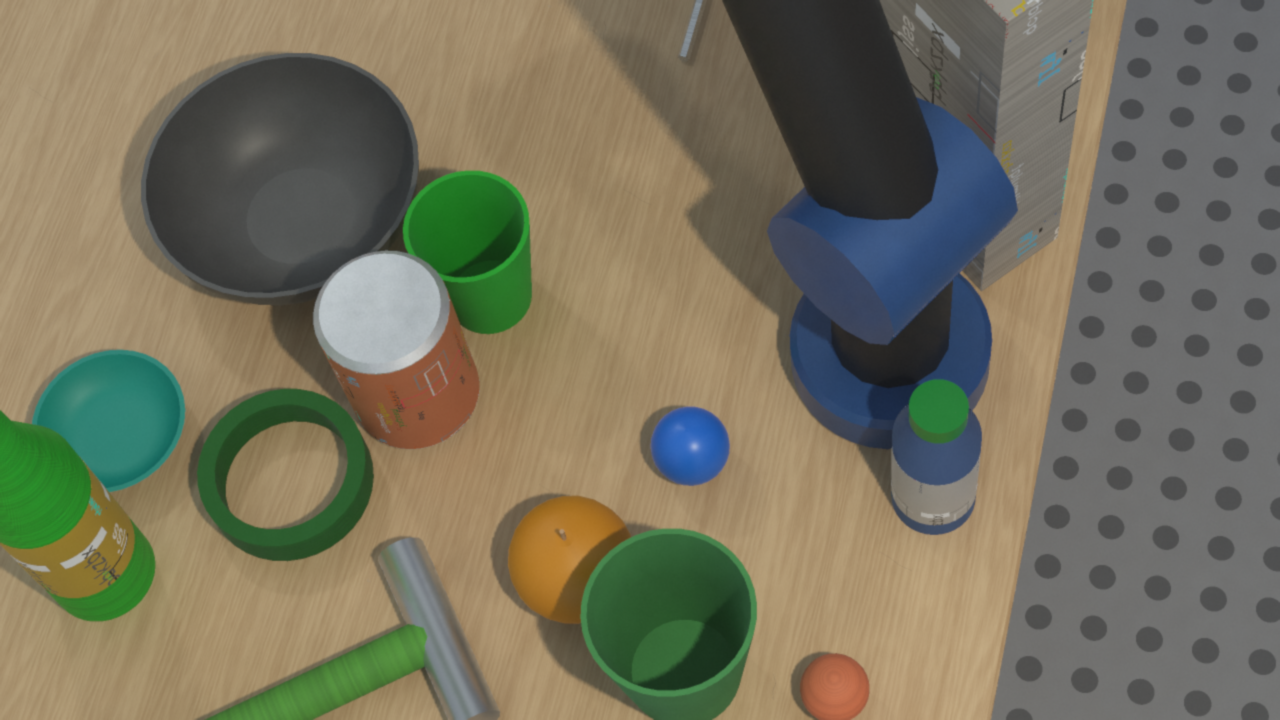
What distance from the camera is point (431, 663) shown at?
1196 millimetres

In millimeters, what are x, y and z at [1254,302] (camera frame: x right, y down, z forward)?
(631, -59, 2288)

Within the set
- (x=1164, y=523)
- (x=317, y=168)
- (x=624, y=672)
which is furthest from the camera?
(x=1164, y=523)

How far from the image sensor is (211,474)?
4.119 feet

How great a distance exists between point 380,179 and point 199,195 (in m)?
0.110

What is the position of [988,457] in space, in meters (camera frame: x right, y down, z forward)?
(0.194, 0.054, 1.241)

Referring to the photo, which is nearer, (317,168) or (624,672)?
(624,672)

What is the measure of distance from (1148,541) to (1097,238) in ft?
1.116

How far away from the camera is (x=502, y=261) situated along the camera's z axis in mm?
1319

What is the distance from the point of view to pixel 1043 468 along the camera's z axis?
223.2 cm

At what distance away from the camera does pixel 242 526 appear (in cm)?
124.0

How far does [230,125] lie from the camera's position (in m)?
1.354

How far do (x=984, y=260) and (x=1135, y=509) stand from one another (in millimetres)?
1020

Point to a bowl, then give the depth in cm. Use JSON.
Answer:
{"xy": [116, 414], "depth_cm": 130.0}

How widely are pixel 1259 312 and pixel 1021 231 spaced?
1114 mm

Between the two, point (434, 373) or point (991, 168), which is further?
point (434, 373)

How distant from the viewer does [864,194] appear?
1065 mm

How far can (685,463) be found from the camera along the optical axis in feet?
3.993
